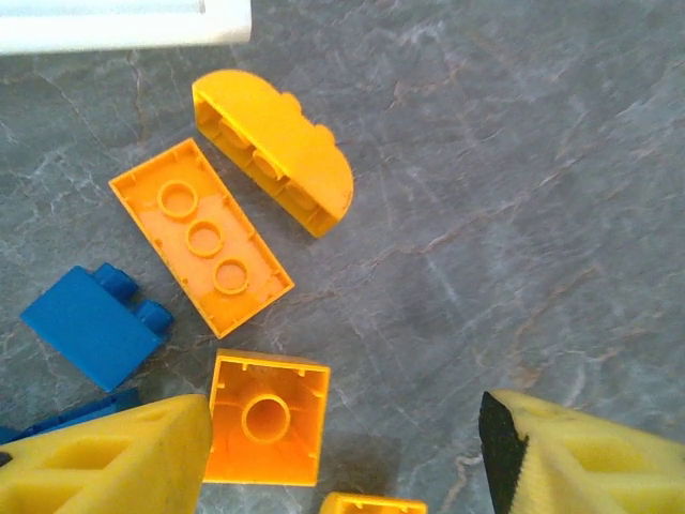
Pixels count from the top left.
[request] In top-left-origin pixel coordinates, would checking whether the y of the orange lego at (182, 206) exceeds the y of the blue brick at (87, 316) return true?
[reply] no
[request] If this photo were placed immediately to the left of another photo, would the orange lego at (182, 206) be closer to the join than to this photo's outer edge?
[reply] no
